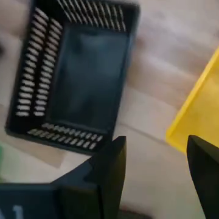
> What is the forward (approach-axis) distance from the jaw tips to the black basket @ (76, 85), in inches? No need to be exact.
6 inches
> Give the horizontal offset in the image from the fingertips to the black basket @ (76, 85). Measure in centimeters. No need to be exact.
left: 9 centimeters
